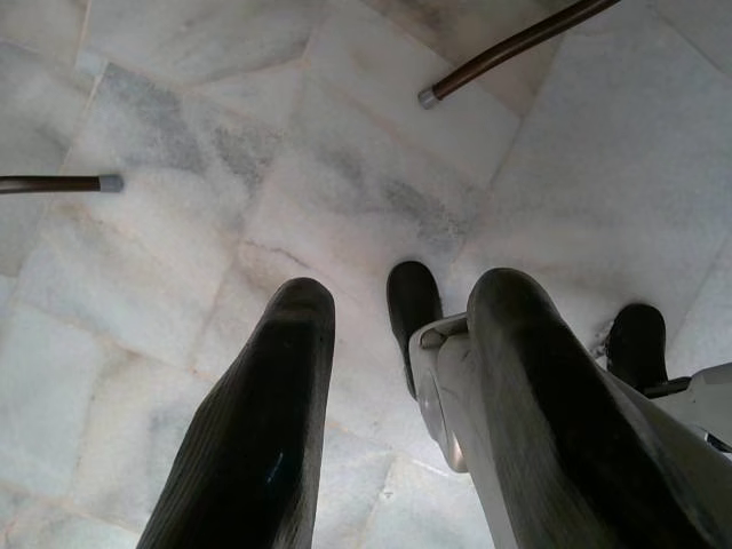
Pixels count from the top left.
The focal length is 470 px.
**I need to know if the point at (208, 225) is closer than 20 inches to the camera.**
No

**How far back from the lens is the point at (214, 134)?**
Approx. 25.7 inches

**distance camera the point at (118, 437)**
Approx. 26.6 inches

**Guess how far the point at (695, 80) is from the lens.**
Approx. 25.3 inches

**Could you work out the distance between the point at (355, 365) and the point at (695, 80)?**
Approx. 24.1 inches

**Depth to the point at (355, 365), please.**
Approx. 26.0 inches

